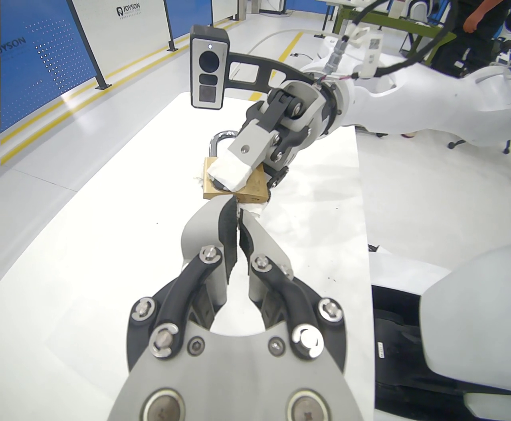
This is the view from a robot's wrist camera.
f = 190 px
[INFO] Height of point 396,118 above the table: 0.187 m
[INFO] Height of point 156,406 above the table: 0.241 m
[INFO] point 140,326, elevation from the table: 0.229 m
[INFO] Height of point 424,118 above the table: 0.189 m
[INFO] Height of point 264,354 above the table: 0.238 m
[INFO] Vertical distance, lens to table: 0.308 m
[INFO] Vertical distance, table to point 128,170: 0.000 m
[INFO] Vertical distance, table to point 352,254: 0.000 m
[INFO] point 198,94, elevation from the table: 0.219 m
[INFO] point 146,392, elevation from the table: 0.240 m
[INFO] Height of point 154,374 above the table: 0.239 m
